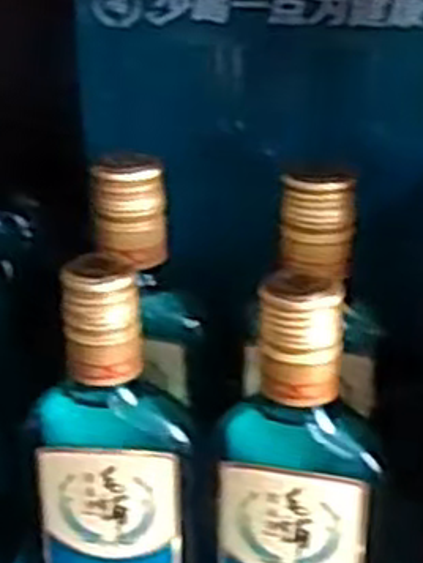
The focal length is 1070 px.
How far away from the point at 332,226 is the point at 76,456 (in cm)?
12.5

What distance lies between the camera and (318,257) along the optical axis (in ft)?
1.294

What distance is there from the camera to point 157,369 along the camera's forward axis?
16.54 inches

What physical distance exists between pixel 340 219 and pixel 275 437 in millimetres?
82

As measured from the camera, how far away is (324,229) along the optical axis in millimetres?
393

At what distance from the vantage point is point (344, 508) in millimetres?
375

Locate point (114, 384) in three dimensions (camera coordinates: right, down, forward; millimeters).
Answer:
(-34, 36, 376)

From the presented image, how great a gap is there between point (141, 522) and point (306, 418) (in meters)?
0.076

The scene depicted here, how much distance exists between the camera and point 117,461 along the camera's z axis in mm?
387

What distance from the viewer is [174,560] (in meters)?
0.409

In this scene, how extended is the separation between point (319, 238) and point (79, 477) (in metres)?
0.124

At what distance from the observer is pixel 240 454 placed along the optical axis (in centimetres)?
38.8

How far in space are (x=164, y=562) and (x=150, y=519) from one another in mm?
22

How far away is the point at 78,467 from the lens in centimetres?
38.7

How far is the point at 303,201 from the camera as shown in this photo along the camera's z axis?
39.2 centimetres

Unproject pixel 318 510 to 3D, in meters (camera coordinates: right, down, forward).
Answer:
(0.037, 0.080, 0.376)

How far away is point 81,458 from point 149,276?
0.254ft

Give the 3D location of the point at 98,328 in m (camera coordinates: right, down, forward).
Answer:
(-0.039, 0.016, 0.364)
